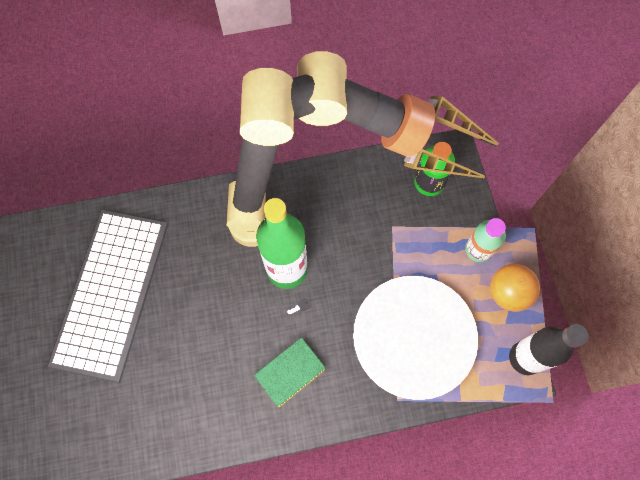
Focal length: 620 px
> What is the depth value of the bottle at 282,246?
roughly 36.5 in
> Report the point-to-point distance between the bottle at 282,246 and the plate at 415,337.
roughly 12.7 in
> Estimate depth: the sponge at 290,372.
roughly 41.3 in
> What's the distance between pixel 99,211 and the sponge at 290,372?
roughly 18.9 in
